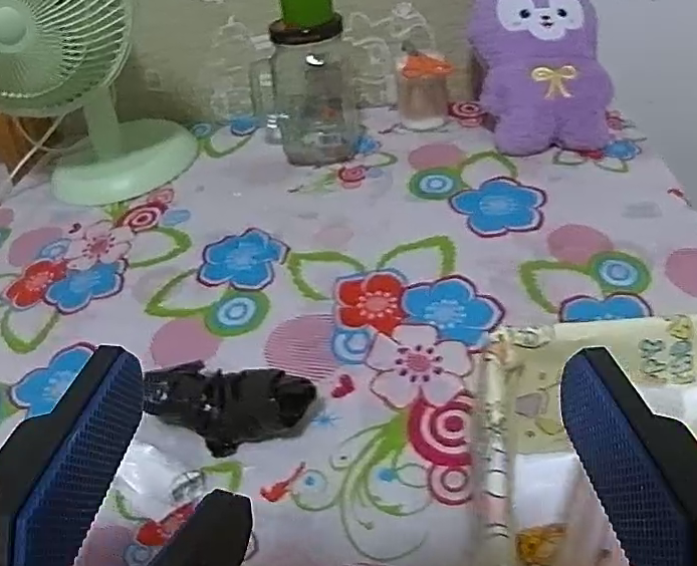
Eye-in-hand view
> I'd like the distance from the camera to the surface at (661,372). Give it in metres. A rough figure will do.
0.26 metres.
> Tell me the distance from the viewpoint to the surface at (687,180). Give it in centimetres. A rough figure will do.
75 centimetres.
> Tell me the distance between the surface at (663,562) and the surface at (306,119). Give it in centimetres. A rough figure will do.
55 centimetres.
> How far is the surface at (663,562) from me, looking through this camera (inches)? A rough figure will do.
3 inches.
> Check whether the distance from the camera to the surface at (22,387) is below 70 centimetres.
Yes.
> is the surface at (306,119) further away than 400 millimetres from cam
Yes.
